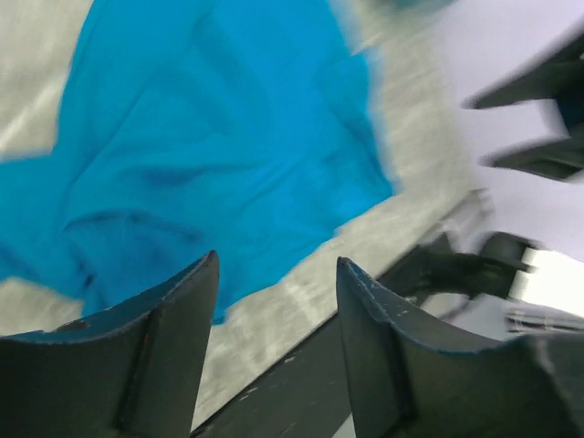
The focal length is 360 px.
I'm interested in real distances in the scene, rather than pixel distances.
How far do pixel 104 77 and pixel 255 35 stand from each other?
0.571 feet

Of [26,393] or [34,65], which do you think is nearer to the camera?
[26,393]

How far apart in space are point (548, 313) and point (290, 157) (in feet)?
2.156

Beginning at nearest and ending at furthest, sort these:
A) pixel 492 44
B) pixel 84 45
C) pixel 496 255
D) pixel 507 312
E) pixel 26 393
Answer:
pixel 26 393
pixel 84 45
pixel 496 255
pixel 492 44
pixel 507 312

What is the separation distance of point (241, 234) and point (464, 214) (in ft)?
1.652

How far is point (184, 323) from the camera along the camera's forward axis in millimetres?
105

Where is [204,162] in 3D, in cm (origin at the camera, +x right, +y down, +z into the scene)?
(-8.0, -5.4, 33.1)

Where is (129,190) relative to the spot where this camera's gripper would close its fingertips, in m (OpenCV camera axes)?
(-0.122, -0.042, 0.133)

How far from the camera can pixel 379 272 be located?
1.631ft

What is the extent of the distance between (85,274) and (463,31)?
0.737 meters

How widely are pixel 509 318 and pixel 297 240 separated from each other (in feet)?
2.024

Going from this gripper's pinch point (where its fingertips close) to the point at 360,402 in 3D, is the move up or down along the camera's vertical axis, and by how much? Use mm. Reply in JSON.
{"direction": "down", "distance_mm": 33}

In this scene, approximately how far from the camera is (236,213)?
0.351 metres

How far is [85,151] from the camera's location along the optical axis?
26.7cm

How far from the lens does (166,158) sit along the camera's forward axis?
0.306m

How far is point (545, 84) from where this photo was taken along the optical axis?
286 mm

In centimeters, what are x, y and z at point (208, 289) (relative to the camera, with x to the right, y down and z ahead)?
(-3.1, 2.6, 13.4)

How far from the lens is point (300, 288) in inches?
15.87

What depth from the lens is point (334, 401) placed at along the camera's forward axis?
0.419m

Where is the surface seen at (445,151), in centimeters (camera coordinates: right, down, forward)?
(28.5, -12.9, 65.2)

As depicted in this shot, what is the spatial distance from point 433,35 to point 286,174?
1.569ft

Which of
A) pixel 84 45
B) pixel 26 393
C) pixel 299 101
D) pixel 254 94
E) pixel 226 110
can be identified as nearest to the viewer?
pixel 26 393

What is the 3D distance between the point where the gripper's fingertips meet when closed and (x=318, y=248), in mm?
276

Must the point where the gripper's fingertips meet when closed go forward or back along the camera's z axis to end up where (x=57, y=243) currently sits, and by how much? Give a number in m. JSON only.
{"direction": "forward", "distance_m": 0.091}

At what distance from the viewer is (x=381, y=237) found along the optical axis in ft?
1.665

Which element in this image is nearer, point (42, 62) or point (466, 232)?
point (42, 62)
